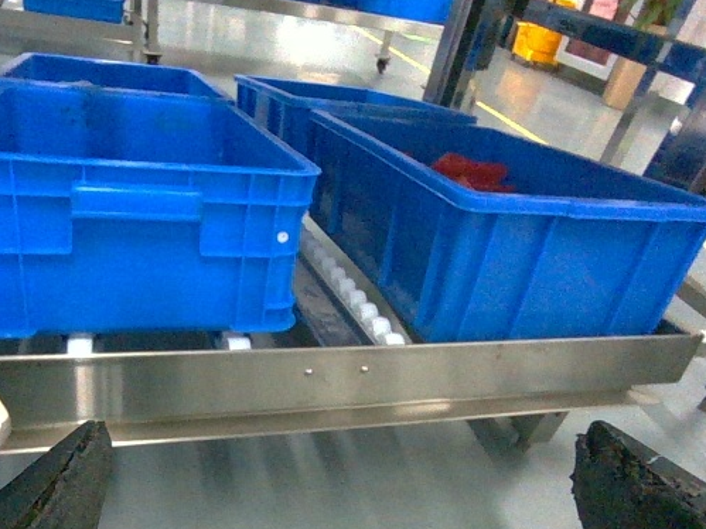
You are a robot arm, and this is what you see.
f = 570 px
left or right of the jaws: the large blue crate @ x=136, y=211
left
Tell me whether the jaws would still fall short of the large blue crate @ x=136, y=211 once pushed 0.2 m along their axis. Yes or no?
yes
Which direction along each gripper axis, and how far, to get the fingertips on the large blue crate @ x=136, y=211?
0.129 m to the left; 0.075 m down; 0.368 m forward
